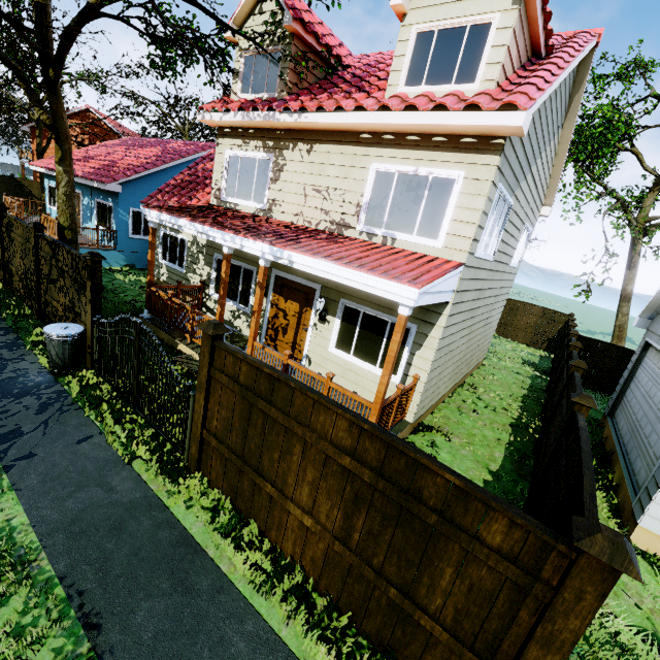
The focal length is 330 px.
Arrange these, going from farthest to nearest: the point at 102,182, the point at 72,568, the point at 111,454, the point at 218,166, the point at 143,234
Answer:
the point at 143,234, the point at 102,182, the point at 218,166, the point at 111,454, the point at 72,568

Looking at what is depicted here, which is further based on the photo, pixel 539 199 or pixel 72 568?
pixel 539 199

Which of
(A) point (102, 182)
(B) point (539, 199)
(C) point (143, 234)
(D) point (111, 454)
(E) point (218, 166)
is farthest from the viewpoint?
(C) point (143, 234)

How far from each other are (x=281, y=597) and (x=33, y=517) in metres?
3.20

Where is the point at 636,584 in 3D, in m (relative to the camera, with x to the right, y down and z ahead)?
(4.60, 3.81, 4.95)

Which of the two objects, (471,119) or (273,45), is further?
(273,45)

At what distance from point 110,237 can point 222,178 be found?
362 inches

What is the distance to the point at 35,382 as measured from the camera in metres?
6.56

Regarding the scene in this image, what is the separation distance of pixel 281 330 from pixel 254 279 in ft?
5.64

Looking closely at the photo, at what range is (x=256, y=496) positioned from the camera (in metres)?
4.38

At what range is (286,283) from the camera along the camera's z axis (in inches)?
351

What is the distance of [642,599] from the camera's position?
4.74 metres

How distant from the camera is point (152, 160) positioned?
1666 cm

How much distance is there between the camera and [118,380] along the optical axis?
22.8ft

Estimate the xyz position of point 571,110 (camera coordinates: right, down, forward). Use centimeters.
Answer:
(670, -607, 914)

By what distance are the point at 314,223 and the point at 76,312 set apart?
5764mm

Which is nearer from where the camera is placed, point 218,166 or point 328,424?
point 328,424

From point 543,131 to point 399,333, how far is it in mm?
6624

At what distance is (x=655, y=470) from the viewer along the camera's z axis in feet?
18.5

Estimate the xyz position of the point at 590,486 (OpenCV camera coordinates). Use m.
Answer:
(2.40, 1.44, 3.05)

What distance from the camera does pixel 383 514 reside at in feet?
10.7

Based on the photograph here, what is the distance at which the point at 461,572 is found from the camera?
2.85 metres

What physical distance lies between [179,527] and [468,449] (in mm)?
5932
